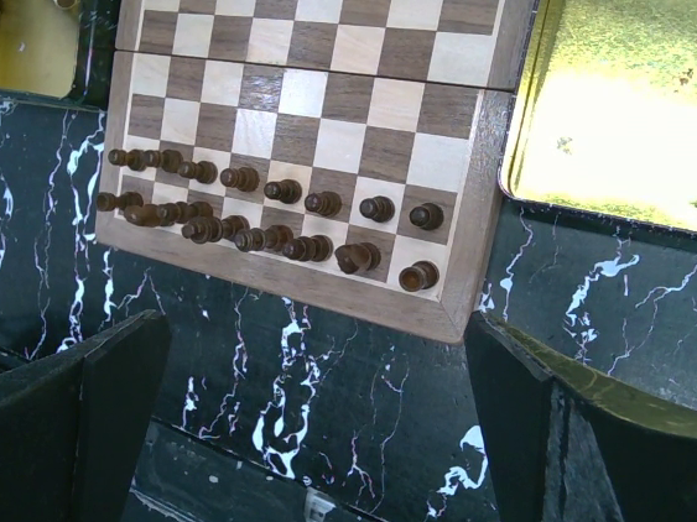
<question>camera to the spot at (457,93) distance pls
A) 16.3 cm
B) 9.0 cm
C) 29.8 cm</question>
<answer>C) 29.8 cm</answer>
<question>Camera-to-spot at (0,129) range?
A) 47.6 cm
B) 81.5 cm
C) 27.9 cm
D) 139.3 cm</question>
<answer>A) 47.6 cm</answer>
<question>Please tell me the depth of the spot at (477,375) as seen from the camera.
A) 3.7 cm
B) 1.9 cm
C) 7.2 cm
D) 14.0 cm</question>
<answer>D) 14.0 cm</answer>
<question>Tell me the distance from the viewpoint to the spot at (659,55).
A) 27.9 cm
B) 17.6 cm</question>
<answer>A) 27.9 cm</answer>
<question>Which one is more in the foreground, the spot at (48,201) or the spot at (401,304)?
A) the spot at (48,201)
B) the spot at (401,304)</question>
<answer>B) the spot at (401,304)</answer>
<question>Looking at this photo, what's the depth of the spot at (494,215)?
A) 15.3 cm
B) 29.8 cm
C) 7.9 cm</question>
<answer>B) 29.8 cm</answer>
